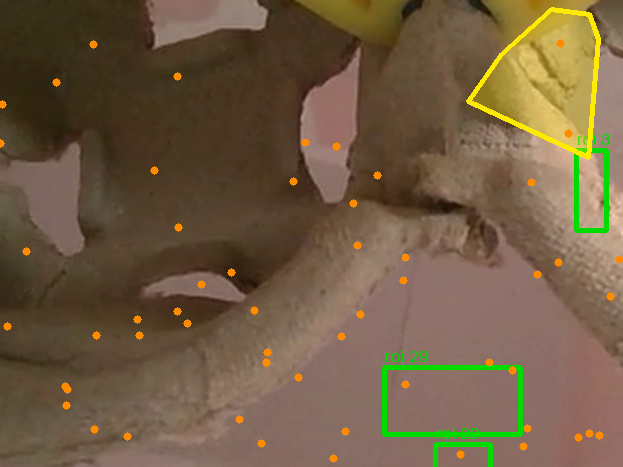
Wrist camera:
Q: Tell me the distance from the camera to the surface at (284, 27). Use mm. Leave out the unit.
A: 116
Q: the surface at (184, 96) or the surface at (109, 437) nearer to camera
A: surface at (109, 437)
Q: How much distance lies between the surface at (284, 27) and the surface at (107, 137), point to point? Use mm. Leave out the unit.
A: 29
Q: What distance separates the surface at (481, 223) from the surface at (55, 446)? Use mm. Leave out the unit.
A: 43
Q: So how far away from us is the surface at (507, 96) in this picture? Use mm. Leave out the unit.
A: 79
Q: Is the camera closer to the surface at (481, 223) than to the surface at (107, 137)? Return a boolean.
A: True
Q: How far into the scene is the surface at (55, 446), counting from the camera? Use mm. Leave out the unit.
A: 78
